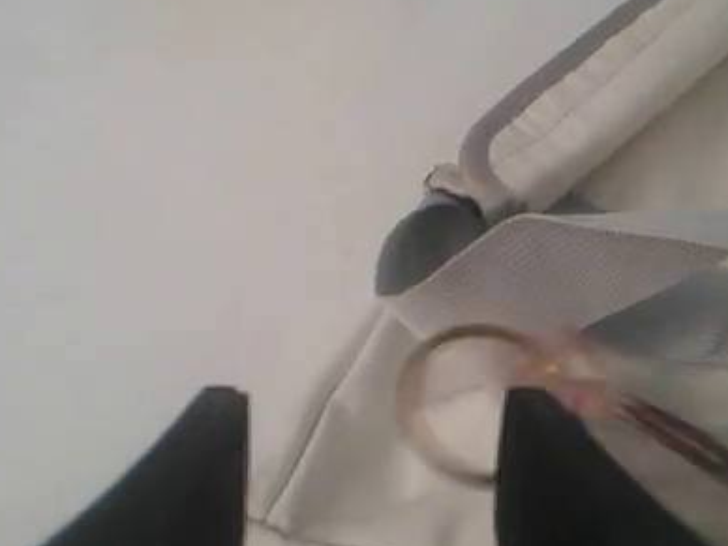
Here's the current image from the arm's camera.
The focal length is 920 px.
Work out how far the spot at <203, 316> is from the camera's viewpoint. (in m)
0.345 m.
Depth estimate for the spot at <197, 303>, please. (in m)
0.348 m.
Determine whether the spot at <19, 107> is positioned at a distance of less than 0.2 m from the camera.
No.
camera to the spot at <257, 181> longer than camera to the spot at <25, 27>?
No.
Camera-to-spot at <471, 91> range in m?
0.371 m.
is the spot at <44, 295> further away than 0.2 m from cam
Yes.
